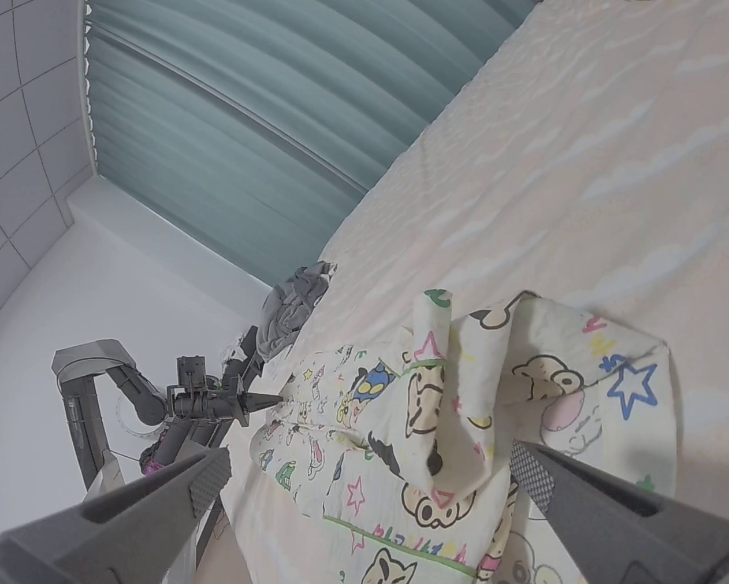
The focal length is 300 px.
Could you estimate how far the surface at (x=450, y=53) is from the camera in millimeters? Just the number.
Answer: 1081
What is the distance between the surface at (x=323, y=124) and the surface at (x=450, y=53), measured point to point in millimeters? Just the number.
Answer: 762
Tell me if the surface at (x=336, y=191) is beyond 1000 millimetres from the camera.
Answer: Yes.
